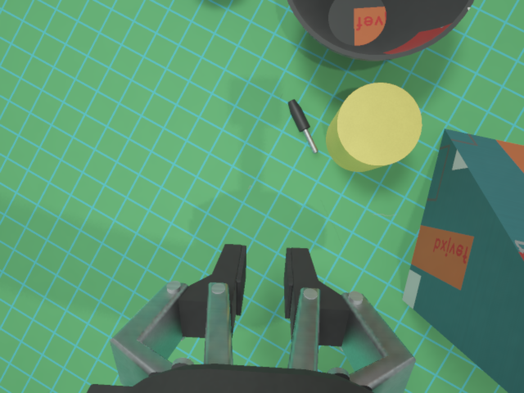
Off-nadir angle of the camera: 4 deg
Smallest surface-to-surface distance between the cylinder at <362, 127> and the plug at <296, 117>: 0.7 cm
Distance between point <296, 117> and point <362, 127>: 5.3 cm
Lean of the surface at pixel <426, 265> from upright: 0 deg
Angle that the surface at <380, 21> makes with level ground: 1 deg
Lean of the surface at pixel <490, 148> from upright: 38 deg
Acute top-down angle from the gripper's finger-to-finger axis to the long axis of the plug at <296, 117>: 62 deg
